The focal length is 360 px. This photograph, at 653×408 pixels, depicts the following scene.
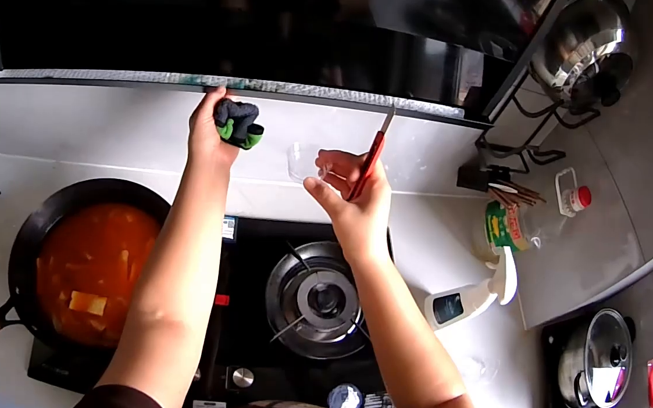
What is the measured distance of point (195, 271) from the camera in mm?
370

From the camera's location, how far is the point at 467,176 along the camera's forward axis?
86.5 centimetres

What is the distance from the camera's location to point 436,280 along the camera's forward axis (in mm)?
810

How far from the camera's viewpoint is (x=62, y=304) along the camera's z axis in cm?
46.0

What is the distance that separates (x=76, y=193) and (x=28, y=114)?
1.096ft

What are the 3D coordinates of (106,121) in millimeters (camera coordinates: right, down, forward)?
(-503, -185, 696)

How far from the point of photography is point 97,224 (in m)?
0.557

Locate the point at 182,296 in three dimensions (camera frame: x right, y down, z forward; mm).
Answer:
(-147, 101, 347)

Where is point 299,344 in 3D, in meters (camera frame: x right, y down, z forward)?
(-0.043, 0.273, 0.655)

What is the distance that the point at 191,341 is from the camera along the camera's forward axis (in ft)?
1.096

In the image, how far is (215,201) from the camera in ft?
1.396

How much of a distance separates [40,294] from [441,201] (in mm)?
904

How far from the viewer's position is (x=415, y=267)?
828mm

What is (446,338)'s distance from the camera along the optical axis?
742 mm
